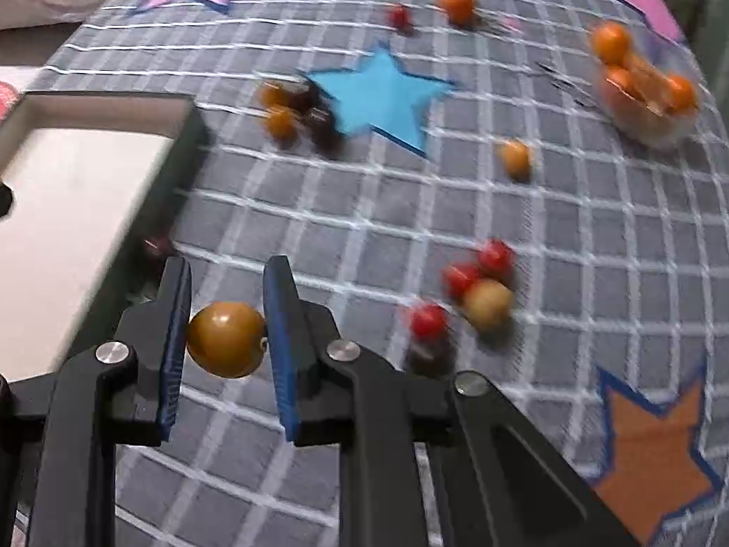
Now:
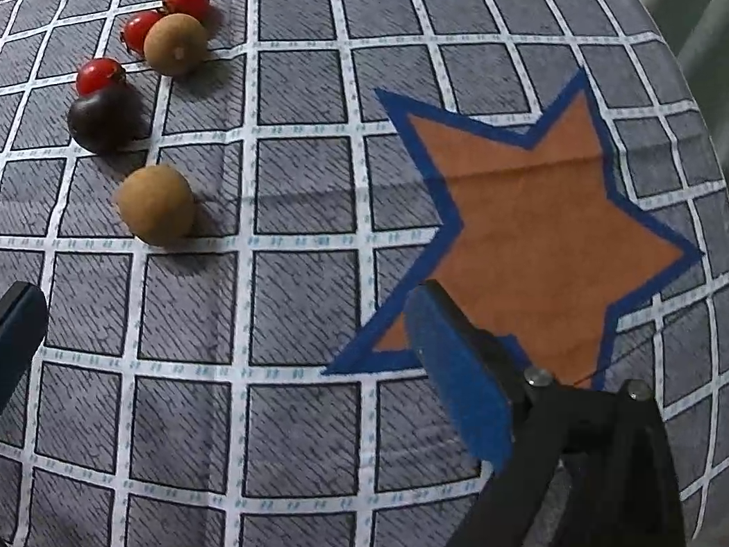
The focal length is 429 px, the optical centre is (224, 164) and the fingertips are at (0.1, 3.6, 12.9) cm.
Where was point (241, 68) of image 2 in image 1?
[522, 330]
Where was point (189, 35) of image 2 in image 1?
[506, 309]
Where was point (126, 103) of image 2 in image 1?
[448, 350]
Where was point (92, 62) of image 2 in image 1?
[419, 298]
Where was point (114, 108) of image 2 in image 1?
[446, 359]
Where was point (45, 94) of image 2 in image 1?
[363, 306]
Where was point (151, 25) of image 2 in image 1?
[473, 282]
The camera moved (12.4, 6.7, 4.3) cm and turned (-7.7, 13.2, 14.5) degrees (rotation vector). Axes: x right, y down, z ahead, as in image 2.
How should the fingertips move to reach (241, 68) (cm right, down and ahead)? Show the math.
In image 1: (522, 330)
Lens distortion: too large to triangulate
Estimated depth: about 17.4 cm
Right of the camera = (x - centre x) * depth / focal length = (241 - 224) * 17.4 / 429 = 0.7 cm
Down from the camera = (y - centre y) * depth / focal length = (68 - 164) * 17.4 / 429 = -3.9 cm
From the fingertips = (right, down, depth) - fingertips = (0.7, -3.9, 17.4) - (0.1, 3.6, 12.9) = (0.6, -7.5, 4.5) cm
Between the fingers? no
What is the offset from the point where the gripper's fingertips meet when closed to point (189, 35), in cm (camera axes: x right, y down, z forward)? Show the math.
In image 1: (506, 309)
Lens distortion: too large to triangulate
Estimated depth: about 16.5 cm
Right of the camera: about -1.4 cm
Down from the camera: about -5.2 cm
From the fingertips = (right, down, depth) - fingertips = (-1.4, -5.2, 16.5) - (0.1, 3.6, 12.9) = (-1.5, -8.8, 3.6) cm
Between the fingers? no
